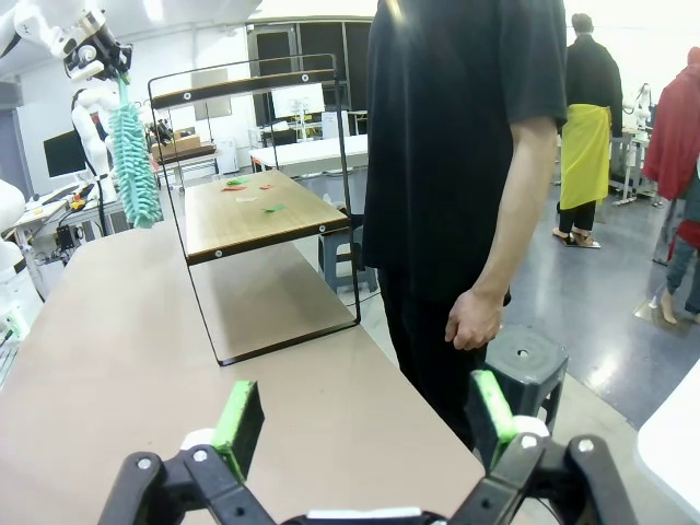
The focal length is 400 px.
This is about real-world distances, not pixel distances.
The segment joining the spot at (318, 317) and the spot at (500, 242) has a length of 29cm.
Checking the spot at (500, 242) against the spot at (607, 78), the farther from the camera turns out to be the spot at (607, 78).
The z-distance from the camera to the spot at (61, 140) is 262cm.
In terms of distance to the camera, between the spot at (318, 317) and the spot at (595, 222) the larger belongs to the spot at (595, 222).
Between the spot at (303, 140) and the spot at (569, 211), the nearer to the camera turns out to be the spot at (569, 211).
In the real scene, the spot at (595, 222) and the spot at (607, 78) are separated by 162cm, point to point.
